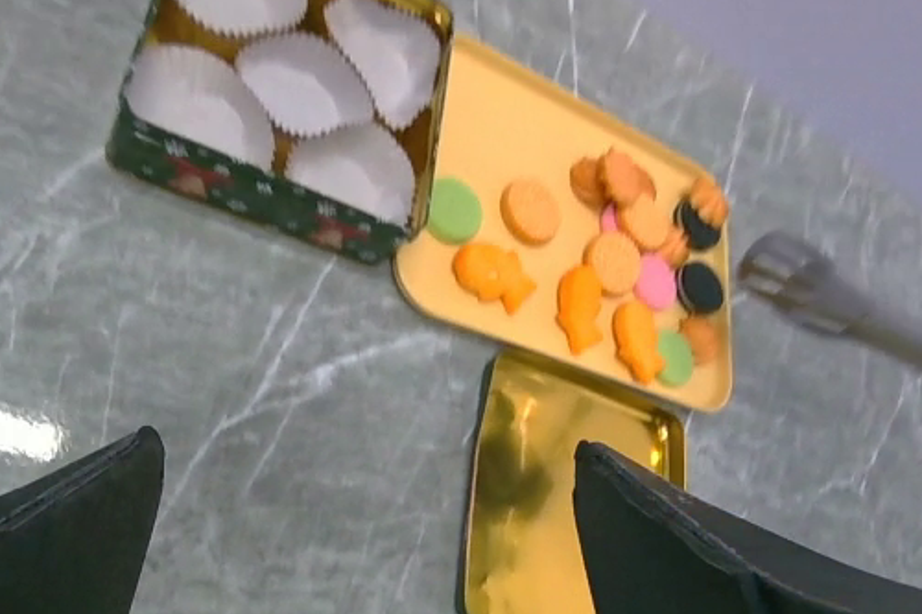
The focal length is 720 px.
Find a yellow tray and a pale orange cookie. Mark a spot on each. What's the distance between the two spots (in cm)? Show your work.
Yellow tray: at (513, 124), depth: about 53.3 cm
Pale orange cookie: at (530, 211), depth: about 50.6 cm
Difference across the image: about 7.0 cm
Depth difference = 53.3 - 50.6 = 2.7 cm
Total distance = sqrt(difference across the image^2 + depth difference^2) = sqrt(7.0^2 + 2.7^2) = 7.5 cm
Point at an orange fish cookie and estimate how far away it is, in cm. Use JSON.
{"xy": [489, 270], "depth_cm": 46.9}
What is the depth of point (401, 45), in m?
0.466
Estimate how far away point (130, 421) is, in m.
0.355
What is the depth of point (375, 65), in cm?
45.8
